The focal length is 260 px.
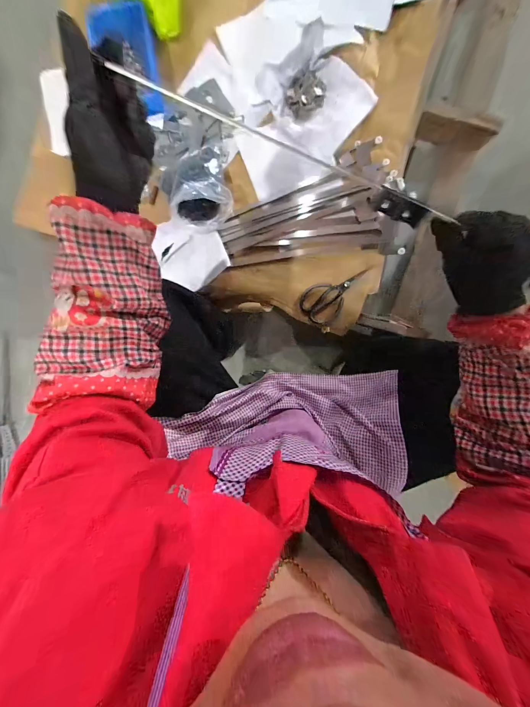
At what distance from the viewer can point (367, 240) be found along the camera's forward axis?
640mm

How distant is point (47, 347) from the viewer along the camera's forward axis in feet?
0.85

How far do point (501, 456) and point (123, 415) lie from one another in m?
0.41

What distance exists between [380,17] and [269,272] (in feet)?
2.02

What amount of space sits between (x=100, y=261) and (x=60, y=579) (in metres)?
0.25

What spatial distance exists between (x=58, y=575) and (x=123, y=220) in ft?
0.90

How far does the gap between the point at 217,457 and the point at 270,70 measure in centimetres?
80.6

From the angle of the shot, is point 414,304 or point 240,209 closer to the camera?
point 240,209

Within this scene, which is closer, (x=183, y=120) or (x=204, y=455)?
(x=204, y=455)

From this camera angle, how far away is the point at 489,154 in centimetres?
84.5

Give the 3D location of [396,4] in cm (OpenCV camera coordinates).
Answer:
(29.9, -79.2, 58.8)

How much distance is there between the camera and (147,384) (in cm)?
30.4

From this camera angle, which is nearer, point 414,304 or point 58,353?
point 58,353

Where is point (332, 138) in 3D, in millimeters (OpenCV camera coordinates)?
(160, -513, 617)

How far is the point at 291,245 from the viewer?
2.185 ft

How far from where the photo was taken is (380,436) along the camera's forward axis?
0.43 meters

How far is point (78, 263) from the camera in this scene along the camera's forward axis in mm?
240

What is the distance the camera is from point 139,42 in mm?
579

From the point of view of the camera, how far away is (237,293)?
2.265ft

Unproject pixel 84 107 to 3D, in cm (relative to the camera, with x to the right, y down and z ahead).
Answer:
(-15.7, -21.3, 22.4)

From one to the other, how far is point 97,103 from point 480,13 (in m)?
1.01
